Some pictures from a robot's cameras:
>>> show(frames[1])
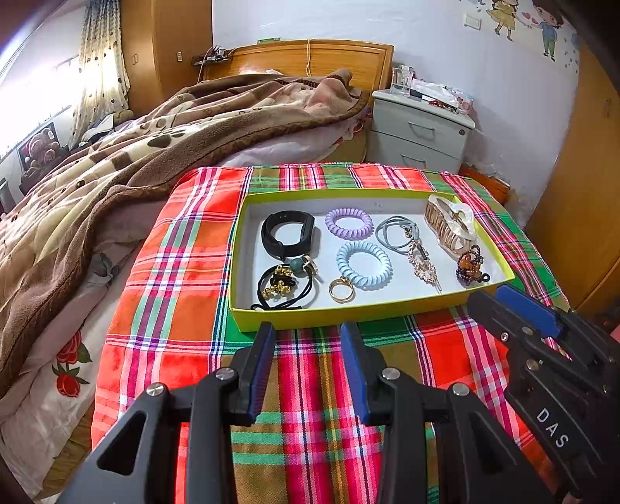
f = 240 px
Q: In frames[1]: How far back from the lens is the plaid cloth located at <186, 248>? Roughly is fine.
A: roughly 240 millimetres
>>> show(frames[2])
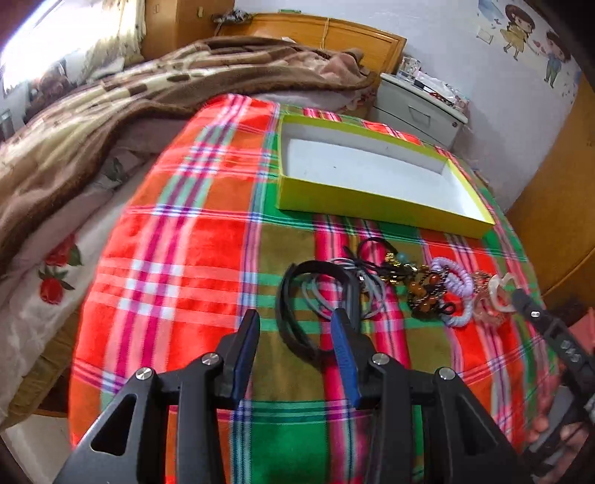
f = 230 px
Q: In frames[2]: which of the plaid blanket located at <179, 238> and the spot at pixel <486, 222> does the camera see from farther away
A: the spot at pixel <486, 222>
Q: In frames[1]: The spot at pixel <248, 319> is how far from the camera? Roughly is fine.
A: roughly 166 millimetres
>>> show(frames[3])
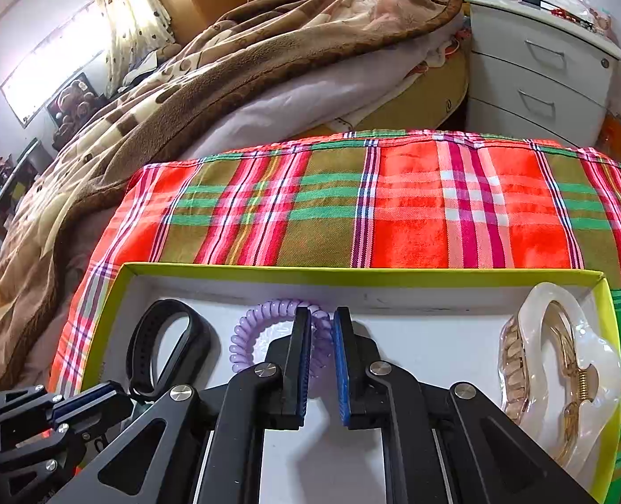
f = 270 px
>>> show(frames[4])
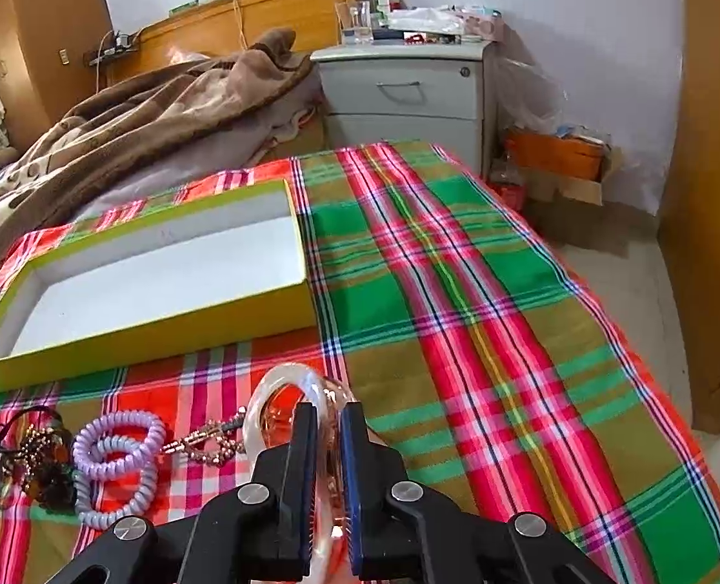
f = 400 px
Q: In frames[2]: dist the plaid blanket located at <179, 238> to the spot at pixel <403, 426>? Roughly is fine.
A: roughly 173 millimetres
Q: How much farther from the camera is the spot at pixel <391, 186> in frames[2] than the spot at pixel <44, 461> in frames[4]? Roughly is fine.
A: 107 millimetres
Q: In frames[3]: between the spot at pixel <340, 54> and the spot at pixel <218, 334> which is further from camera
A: the spot at pixel <340, 54>
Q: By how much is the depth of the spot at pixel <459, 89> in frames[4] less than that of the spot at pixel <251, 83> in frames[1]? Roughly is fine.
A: 240 millimetres
